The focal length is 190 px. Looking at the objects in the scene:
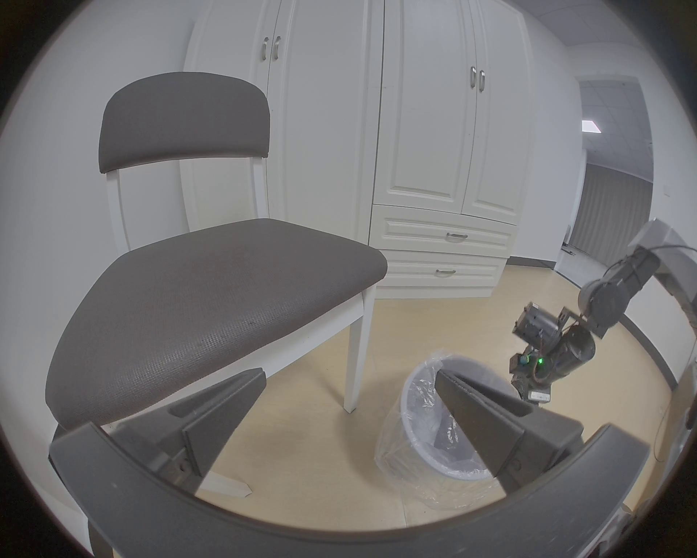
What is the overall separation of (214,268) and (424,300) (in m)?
0.93

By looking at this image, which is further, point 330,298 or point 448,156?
point 448,156

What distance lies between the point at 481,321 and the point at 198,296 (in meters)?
1.03

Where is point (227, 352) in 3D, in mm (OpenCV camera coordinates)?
(-78, 47, 106)

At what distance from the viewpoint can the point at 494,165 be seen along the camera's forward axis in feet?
1.99

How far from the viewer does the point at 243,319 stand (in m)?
0.12

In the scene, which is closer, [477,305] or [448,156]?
[448,156]

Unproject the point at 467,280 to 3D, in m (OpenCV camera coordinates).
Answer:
(0.629, 0.001, 0.892)

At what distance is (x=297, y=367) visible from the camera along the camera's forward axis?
561mm

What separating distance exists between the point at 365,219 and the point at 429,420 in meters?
0.67

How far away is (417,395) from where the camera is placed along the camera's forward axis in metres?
0.31

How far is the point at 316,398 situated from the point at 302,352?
0.37 meters

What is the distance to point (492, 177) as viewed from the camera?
63.2 centimetres

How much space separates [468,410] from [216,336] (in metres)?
0.14

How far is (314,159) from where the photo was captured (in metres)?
0.59

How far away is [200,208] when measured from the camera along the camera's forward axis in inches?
24.62

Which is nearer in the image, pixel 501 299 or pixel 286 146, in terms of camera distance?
pixel 286 146

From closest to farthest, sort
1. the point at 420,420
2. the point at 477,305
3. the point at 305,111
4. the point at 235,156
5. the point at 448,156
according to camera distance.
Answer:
the point at 420,420 → the point at 235,156 → the point at 305,111 → the point at 448,156 → the point at 477,305

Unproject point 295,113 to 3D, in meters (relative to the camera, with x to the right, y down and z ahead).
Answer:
(-0.180, -0.576, 0.505)

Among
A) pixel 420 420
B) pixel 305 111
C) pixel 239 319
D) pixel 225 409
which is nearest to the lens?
pixel 225 409

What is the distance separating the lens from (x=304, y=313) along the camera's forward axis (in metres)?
0.15

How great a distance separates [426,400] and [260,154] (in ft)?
2.17

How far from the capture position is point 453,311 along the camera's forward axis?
0.85 m
